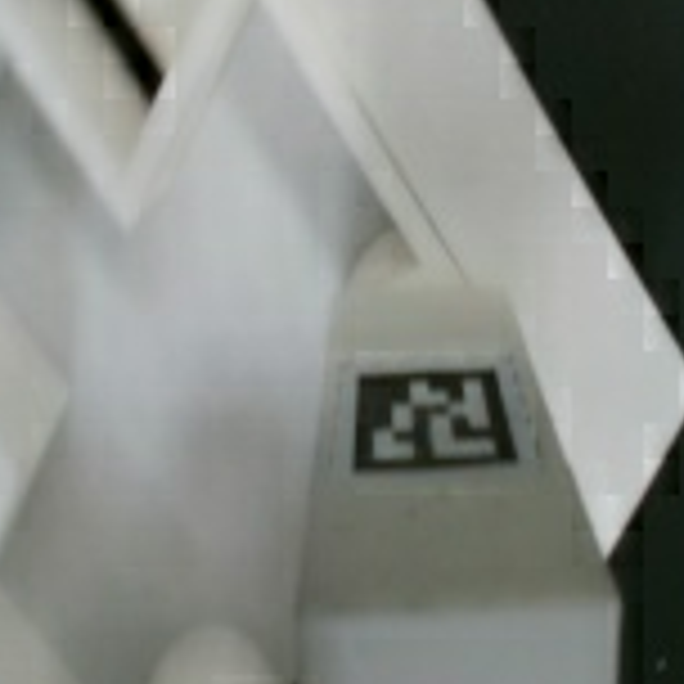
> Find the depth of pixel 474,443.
The depth is 79mm.
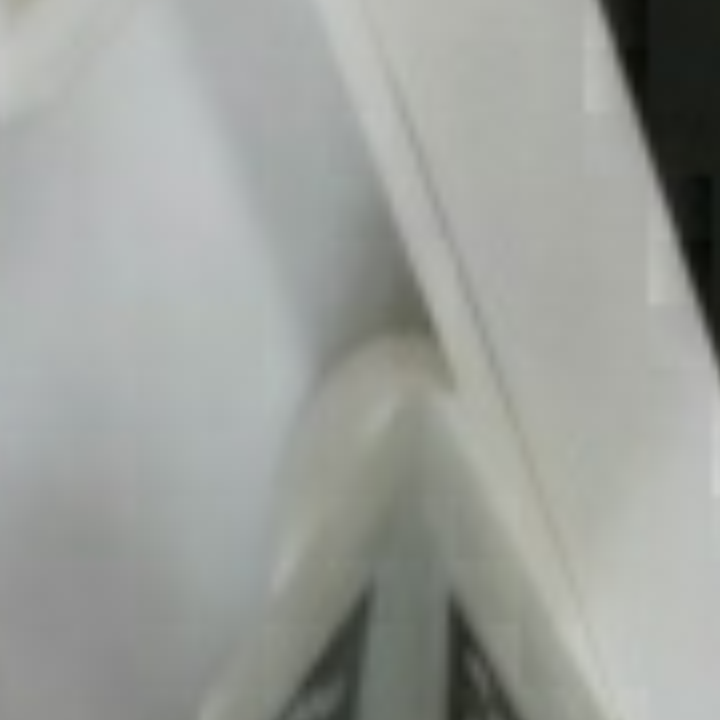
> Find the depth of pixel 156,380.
The depth is 162mm.
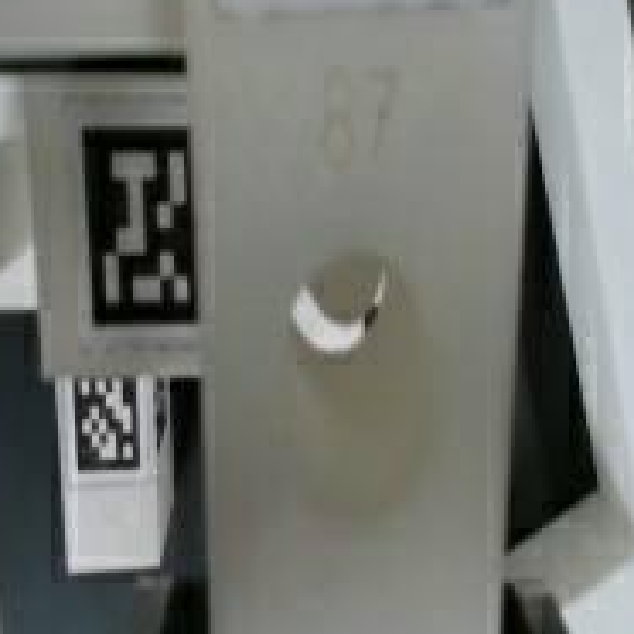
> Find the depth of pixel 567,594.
The depth is 195mm.
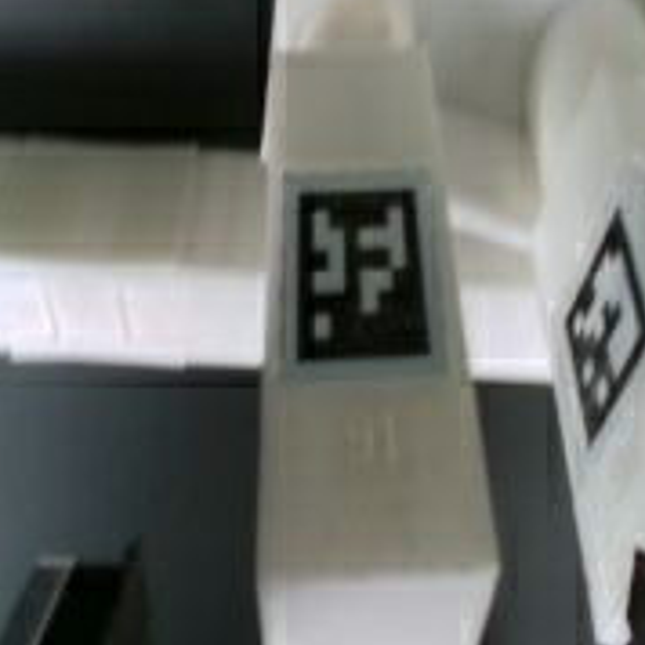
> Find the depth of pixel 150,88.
The depth is 170mm.
